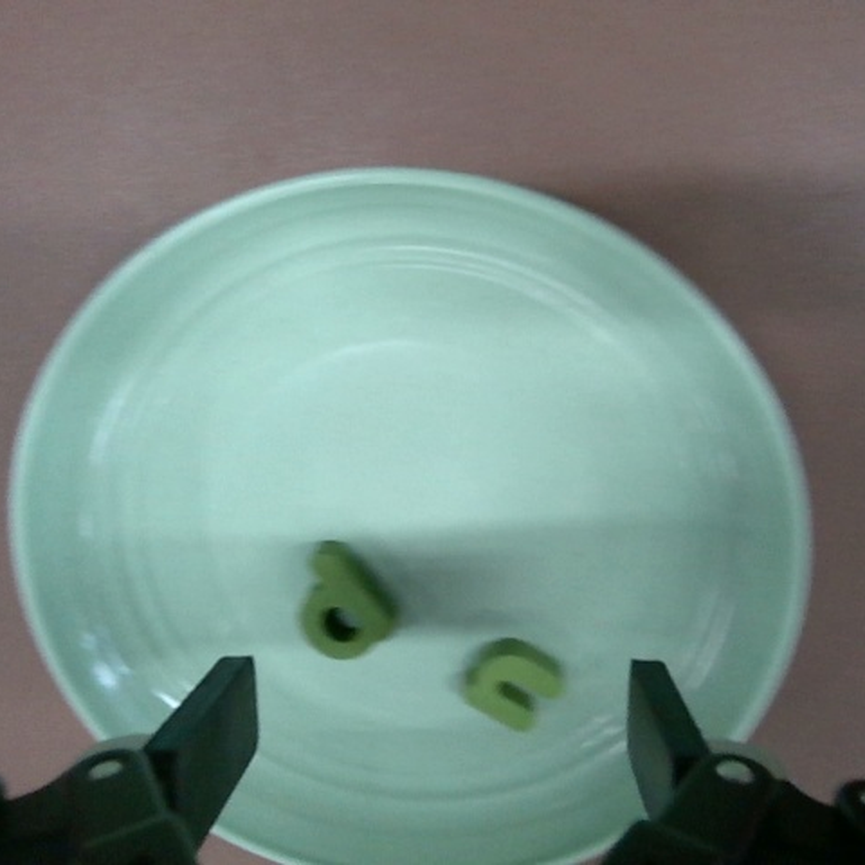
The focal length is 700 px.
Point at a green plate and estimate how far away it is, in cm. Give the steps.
Pixel: (433, 370)
Opposite edges: (11, 517), (806, 517)
Size in pixels = 806 - 11 = 795 px
True size ≈ 19.5 cm
Distance = focal length * true size / size in pixels = 700 * 19.5 / 795 = 17.2 cm
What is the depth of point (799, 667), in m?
0.212
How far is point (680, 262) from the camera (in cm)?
17.8
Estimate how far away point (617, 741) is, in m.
0.209
